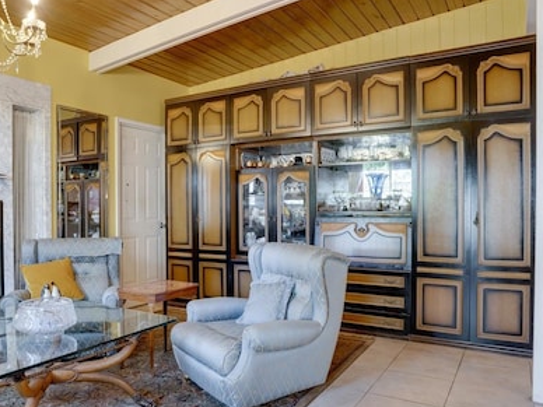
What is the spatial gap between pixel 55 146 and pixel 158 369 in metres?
2.53

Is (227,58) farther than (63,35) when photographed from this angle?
Yes

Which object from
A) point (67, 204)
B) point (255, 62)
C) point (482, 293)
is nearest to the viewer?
point (482, 293)

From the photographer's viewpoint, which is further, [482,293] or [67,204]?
[67,204]

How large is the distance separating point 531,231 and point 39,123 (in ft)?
14.8

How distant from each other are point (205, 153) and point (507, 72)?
3124 millimetres

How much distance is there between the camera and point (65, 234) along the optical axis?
4.60 meters

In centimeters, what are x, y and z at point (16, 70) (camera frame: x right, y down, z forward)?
(-237, -123, 397)

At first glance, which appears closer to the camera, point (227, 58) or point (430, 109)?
point (430, 109)

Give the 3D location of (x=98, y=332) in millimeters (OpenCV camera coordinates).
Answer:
(-1036, 770, 2547)

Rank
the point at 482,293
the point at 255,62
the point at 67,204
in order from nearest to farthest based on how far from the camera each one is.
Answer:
the point at 482,293 < the point at 67,204 < the point at 255,62

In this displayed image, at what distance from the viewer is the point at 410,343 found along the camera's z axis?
399 centimetres

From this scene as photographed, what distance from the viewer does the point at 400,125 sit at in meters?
4.18

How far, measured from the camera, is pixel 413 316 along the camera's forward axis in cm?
407

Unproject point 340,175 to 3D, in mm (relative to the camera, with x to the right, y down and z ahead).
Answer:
(744, -302, 4880)

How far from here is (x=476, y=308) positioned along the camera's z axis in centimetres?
385

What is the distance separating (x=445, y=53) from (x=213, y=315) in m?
2.99

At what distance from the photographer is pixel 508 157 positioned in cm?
378

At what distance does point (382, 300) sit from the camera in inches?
165

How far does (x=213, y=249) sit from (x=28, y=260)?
6.74ft

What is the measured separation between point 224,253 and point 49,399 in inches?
104

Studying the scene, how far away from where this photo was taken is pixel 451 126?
13.1 feet

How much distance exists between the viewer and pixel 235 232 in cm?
508
